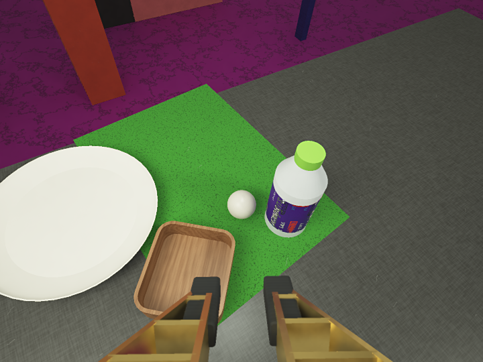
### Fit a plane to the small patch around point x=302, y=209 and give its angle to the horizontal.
90 degrees

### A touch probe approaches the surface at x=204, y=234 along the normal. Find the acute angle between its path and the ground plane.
0 degrees

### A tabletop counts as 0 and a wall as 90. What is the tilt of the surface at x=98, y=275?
25 degrees

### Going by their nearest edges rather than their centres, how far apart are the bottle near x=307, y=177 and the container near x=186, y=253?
2.3 inches

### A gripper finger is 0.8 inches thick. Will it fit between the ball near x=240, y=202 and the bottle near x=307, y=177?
no

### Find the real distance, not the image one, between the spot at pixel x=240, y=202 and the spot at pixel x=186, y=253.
3.8 inches

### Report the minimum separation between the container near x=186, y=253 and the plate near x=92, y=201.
0.5 inches

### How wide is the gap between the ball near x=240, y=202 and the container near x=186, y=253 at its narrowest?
1.2 inches

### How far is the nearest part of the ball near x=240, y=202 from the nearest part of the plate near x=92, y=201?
3.7 inches

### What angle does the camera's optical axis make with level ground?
55 degrees

